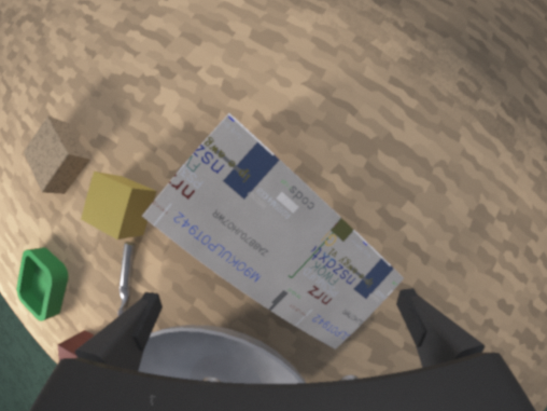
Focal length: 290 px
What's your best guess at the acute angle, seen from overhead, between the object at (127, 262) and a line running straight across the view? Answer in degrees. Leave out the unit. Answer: 78
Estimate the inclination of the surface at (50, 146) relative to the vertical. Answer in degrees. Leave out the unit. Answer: 90
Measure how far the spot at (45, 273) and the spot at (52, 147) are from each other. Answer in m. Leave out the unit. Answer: 0.158
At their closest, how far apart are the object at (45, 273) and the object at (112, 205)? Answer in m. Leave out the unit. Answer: 0.096
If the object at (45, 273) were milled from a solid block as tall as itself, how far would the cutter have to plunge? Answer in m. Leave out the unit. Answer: 0.022
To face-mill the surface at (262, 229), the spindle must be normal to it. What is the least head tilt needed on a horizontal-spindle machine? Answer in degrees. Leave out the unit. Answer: 69
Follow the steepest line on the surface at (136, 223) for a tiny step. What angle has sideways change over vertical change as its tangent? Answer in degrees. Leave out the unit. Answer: 0
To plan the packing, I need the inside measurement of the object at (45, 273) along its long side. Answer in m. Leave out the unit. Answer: 0.065
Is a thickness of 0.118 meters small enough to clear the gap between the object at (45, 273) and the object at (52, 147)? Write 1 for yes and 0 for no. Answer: 0
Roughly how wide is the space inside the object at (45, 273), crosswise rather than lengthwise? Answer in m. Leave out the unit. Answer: 0.048
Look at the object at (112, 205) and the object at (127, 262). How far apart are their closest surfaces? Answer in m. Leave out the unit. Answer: 0.011
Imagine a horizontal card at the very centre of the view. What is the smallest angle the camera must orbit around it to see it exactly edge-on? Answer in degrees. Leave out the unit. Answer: 85
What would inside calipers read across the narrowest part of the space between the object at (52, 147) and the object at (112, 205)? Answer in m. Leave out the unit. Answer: 0.049
